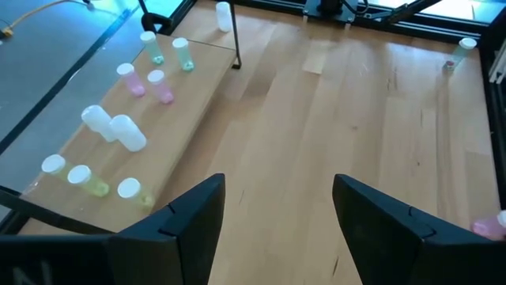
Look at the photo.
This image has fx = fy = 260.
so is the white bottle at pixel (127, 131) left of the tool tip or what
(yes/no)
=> Yes
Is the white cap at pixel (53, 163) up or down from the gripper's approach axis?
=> down
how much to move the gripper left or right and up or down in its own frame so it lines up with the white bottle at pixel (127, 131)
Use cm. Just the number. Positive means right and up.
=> -20.0, -5.5
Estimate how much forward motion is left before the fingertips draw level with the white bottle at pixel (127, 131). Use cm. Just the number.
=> 26.4
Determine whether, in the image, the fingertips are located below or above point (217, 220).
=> Above
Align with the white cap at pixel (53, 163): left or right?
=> left
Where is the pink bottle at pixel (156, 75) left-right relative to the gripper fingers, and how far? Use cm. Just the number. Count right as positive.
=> -17.3
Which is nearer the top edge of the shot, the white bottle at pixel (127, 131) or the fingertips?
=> The white bottle at pixel (127, 131)
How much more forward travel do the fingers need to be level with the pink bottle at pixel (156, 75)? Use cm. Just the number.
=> 33.6
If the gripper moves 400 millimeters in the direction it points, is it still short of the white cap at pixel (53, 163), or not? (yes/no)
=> No
